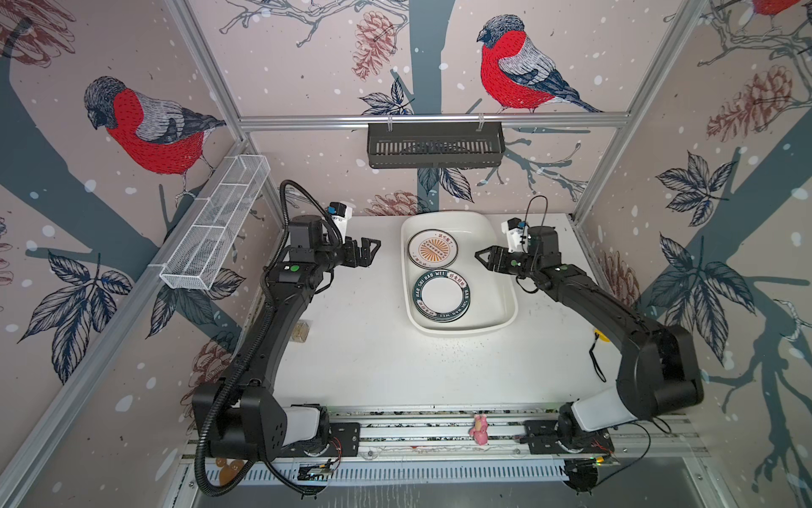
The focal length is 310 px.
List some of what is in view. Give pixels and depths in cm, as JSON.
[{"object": "orange sunburst plate", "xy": [428, 248], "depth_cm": 111.7}, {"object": "black hanging wire basket", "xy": [414, 150], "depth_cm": 107.3}]
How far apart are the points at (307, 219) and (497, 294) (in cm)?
65.6
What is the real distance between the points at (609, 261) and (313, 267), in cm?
100.4
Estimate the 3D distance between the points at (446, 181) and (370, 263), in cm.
56.7
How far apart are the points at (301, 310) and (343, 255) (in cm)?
18.2
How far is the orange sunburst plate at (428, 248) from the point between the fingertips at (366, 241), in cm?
36.2
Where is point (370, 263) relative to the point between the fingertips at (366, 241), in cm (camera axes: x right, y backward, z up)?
2.2, 7.4, -5.3
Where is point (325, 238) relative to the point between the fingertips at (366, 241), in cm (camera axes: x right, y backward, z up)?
-8.6, 6.9, 0.7
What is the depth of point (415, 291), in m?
0.982
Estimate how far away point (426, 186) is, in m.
1.176
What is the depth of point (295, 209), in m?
1.241
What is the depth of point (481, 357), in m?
0.885
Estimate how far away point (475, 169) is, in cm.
111.8
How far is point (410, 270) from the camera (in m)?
1.062
